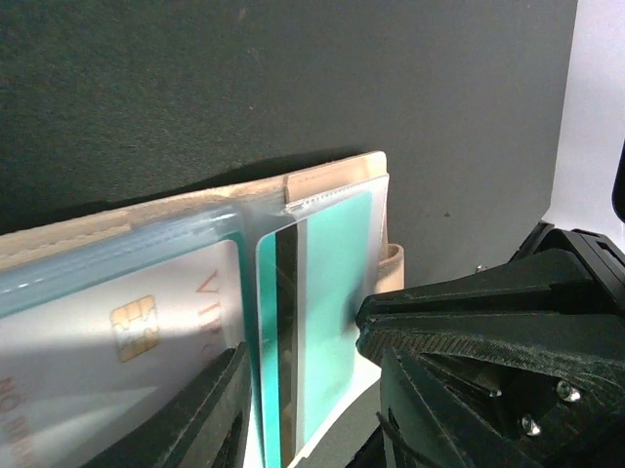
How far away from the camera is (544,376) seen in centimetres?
12.3

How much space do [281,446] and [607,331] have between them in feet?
0.341

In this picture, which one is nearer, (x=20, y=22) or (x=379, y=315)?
(x=20, y=22)

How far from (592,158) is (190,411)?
641 millimetres

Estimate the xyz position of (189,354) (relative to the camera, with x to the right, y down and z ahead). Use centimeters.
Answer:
(-2.7, 2.6, 8.4)

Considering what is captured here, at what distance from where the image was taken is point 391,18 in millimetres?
146

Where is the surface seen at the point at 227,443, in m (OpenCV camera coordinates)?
(-0.019, 0.044, 0.082)

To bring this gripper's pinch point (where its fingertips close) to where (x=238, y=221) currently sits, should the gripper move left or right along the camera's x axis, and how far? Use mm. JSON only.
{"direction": "left", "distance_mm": 19}

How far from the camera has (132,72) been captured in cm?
7.6

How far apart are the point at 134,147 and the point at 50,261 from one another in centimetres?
2.8

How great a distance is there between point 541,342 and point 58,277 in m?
0.121

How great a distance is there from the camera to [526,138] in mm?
361

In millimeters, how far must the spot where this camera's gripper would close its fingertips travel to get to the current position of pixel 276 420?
33

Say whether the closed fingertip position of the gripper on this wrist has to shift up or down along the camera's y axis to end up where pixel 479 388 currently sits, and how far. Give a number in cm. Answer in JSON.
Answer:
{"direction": "down", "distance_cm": 2.2}

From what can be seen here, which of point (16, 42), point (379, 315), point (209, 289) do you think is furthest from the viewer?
point (379, 315)

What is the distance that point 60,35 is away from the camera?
2.59 inches

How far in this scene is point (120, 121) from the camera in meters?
0.076

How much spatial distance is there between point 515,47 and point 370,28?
208 mm

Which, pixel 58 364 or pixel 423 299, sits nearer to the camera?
pixel 58 364

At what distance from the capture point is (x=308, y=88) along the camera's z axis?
11.7 cm

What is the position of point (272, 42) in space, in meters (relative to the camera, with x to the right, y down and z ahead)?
(-0.011, -0.053, 0.103)

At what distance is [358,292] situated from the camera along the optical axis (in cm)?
13.9

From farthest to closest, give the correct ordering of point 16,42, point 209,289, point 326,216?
point 326,216 → point 209,289 → point 16,42

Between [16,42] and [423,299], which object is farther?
[423,299]

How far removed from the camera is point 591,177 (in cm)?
54.3

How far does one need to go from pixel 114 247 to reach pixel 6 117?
0.088 ft

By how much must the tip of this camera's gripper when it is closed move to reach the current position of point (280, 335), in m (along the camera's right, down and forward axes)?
(-0.010, -0.005, 0.013)
